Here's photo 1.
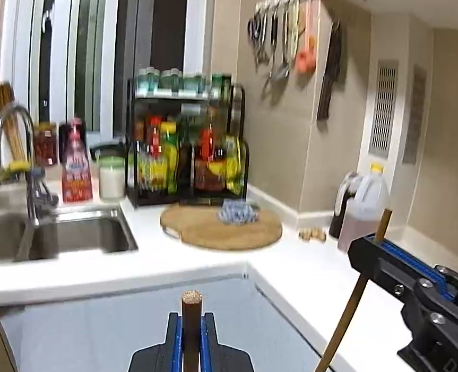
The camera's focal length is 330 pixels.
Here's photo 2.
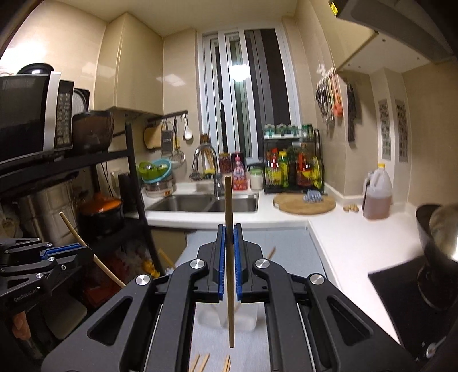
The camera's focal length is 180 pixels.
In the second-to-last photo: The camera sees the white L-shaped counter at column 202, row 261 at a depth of 721 millimetres.
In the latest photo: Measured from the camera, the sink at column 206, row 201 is 1169 millimetres away.
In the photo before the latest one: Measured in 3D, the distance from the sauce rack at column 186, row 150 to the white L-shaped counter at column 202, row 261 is 500 millimetres.
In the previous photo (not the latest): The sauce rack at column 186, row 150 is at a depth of 1116 millimetres.
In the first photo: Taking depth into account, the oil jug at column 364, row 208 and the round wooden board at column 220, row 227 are 390 millimetres apart.
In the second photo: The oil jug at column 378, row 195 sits 544 millimetres from the camera.
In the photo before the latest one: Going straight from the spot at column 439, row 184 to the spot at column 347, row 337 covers 625 millimetres.
